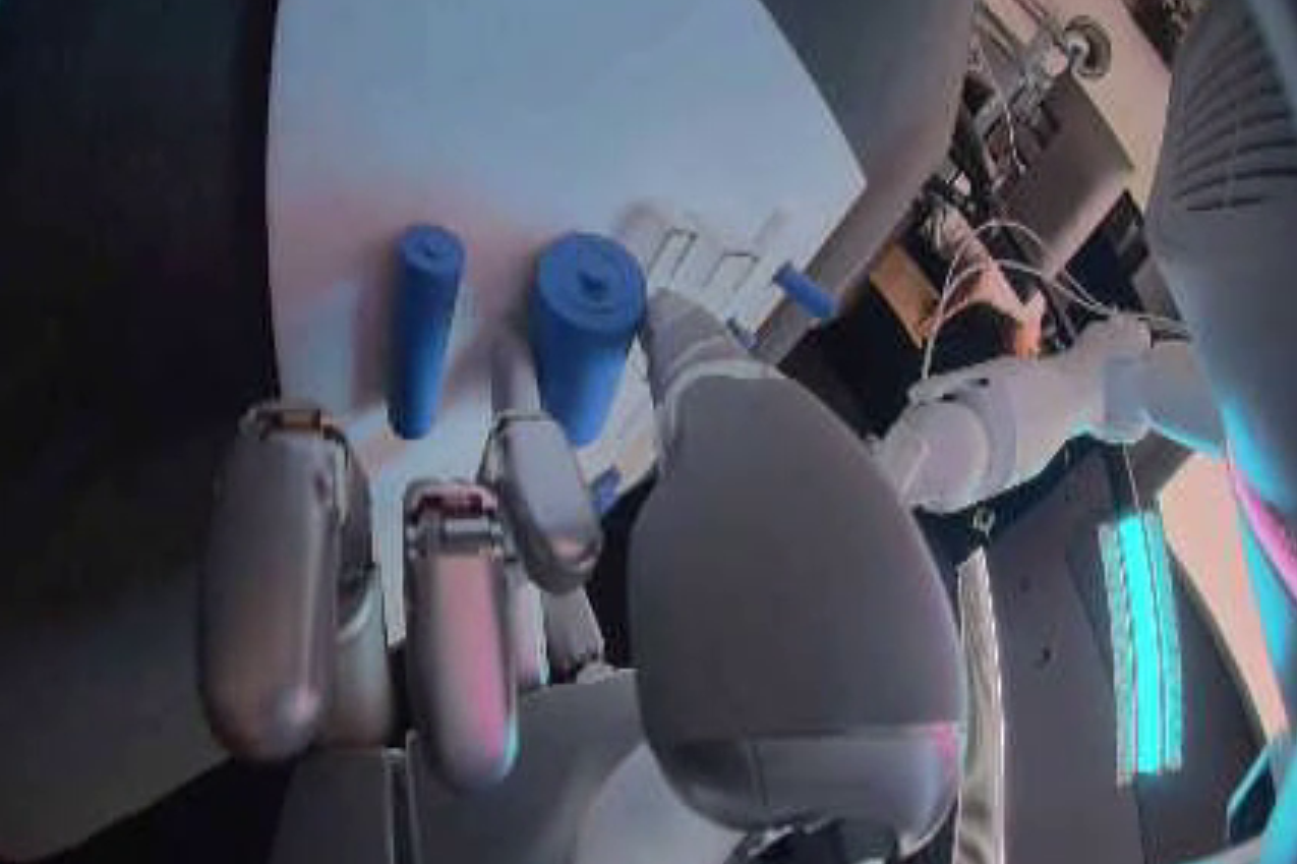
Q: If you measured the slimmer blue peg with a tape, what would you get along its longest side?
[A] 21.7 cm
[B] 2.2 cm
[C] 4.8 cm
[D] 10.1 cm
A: [C] 4.8 cm
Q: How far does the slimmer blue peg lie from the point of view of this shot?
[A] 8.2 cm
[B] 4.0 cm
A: [A] 8.2 cm
